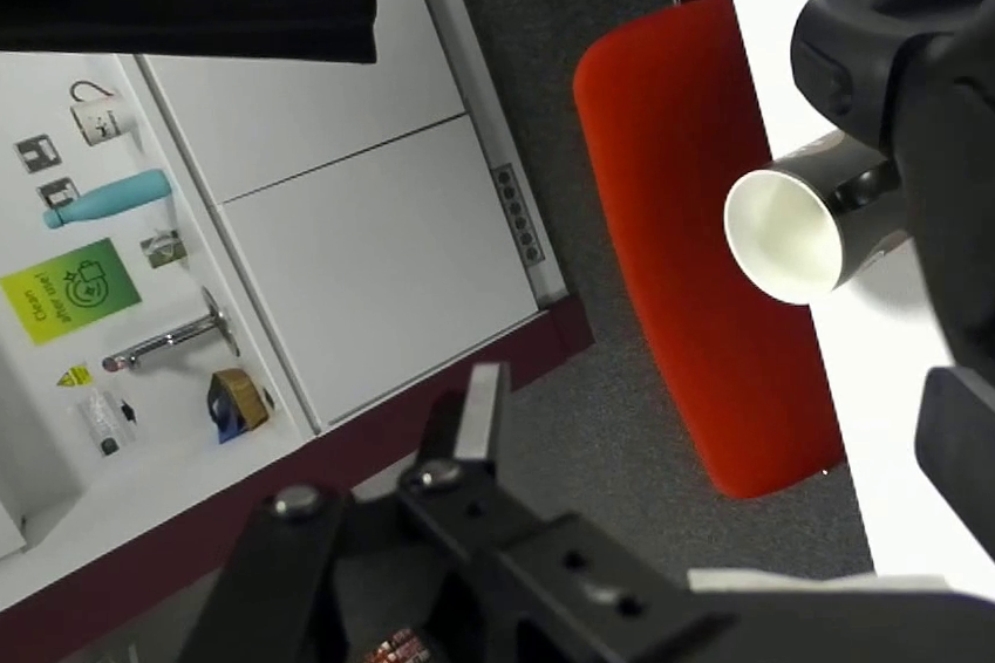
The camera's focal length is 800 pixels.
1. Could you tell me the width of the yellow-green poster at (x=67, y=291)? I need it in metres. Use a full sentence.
The breadth of the yellow-green poster at (x=67, y=291) is about 0.19 meters.
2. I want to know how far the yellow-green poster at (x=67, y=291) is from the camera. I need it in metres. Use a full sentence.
The estimated depth of the yellow-green poster at (x=67, y=291) from the camera is 2.13 meters.
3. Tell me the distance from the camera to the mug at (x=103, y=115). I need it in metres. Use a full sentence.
The camera is separated from the mug at (x=103, y=115) by 1.92 meters.
